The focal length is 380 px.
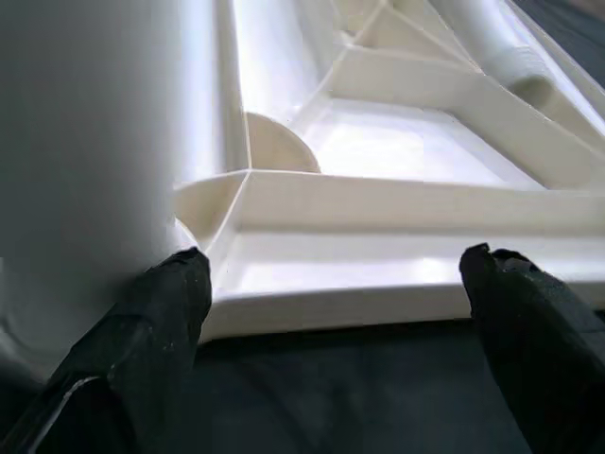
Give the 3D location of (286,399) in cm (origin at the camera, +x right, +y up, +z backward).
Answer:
(-0.5, -6.1, -13.0)

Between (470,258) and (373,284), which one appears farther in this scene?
(373,284)

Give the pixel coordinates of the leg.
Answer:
[85,143]

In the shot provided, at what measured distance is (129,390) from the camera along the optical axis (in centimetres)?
6.1

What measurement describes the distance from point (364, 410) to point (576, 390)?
8.8 centimetres

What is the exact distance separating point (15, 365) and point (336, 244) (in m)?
0.103

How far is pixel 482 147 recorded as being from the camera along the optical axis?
0.253 m

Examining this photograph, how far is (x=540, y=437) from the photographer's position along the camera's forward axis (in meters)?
0.069

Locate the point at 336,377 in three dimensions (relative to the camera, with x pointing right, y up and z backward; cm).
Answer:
(1.2, -5.7, -14.0)

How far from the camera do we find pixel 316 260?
13.9cm

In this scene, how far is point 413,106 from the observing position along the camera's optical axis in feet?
0.853

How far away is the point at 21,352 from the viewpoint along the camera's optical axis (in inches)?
3.45

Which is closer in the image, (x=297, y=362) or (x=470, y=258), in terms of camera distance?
(x=470, y=258)

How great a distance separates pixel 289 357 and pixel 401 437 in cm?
4.8

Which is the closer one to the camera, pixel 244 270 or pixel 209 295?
pixel 209 295

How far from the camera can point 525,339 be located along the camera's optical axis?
0.072m

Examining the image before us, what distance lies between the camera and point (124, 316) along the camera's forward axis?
67 millimetres

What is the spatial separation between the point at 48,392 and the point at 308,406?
0.312ft
